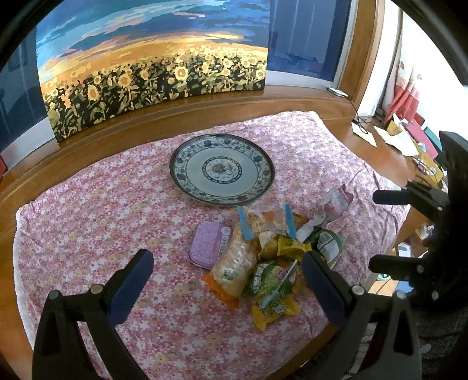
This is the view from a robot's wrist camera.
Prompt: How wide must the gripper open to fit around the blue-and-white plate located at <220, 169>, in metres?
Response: 0.175 metres.

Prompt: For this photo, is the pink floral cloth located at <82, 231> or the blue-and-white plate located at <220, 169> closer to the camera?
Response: The pink floral cloth.

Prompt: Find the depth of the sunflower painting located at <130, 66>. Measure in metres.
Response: 0.218 metres.

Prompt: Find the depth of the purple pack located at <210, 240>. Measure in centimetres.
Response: 20.7 centimetres.

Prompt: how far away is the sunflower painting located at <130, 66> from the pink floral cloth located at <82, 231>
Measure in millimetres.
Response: 291 millimetres.

